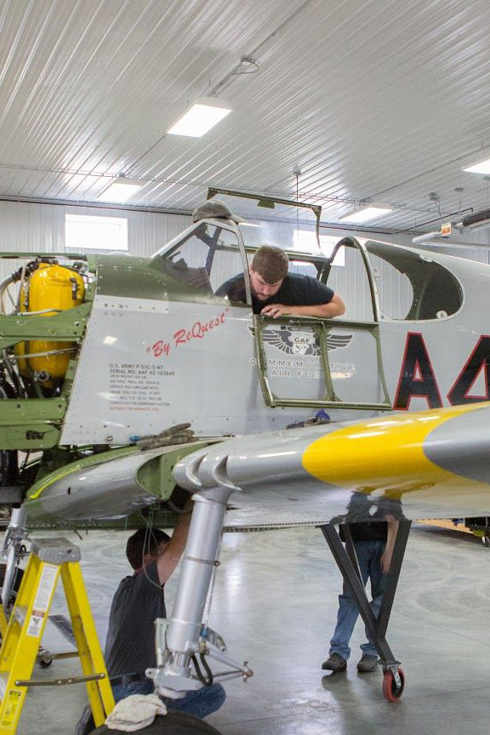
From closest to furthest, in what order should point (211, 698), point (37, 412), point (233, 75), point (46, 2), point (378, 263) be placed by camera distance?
point (211, 698), point (37, 412), point (378, 263), point (46, 2), point (233, 75)

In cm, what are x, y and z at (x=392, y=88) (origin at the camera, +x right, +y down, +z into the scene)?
(191, -356, 1123)

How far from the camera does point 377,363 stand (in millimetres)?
4584

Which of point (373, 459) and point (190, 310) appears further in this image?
point (190, 310)

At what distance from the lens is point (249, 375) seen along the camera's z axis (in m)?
4.35

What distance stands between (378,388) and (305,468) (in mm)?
2327

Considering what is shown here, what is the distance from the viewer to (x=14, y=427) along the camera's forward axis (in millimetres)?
4046

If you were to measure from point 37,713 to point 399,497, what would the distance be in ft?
9.28

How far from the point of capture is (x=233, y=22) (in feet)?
30.5

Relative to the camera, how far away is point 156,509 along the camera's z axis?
172 inches

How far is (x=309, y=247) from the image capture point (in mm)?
4876

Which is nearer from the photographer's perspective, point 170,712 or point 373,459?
point 373,459

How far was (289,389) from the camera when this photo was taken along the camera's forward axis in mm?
4404

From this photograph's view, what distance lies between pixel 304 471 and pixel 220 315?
214 centimetres

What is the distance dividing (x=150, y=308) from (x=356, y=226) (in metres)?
15.1

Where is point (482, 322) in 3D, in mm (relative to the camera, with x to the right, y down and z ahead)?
(1404, -254, 4976)

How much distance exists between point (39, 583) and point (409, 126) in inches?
429

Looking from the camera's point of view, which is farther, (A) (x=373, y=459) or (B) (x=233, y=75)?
(B) (x=233, y=75)

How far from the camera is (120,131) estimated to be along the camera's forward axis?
1257 cm

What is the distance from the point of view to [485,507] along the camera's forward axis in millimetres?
2669

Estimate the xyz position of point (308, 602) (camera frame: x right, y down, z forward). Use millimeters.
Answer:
(565, 2095, 7240)

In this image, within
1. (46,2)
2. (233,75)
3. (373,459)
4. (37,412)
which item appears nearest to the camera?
(373,459)

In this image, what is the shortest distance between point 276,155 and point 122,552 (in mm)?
6992
